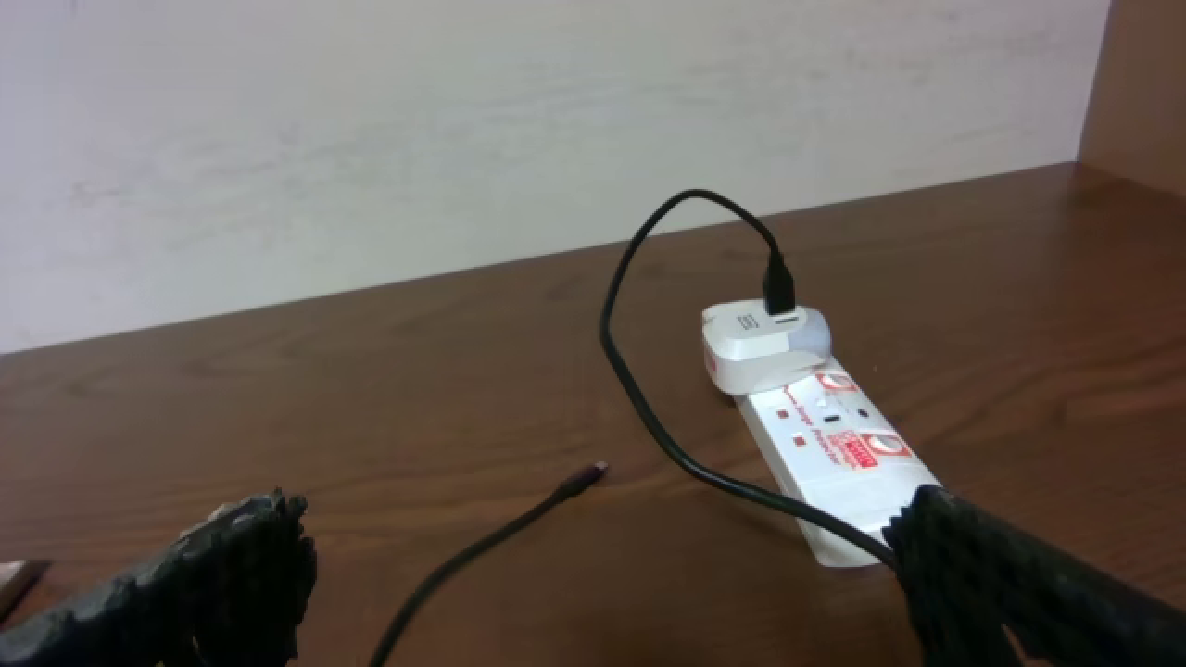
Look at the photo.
0.16 m of clearance, enough for the white plug at (764,351)?
Yes.
what depth is the white plug at (764,351) at
Report lengths in meters.
0.330
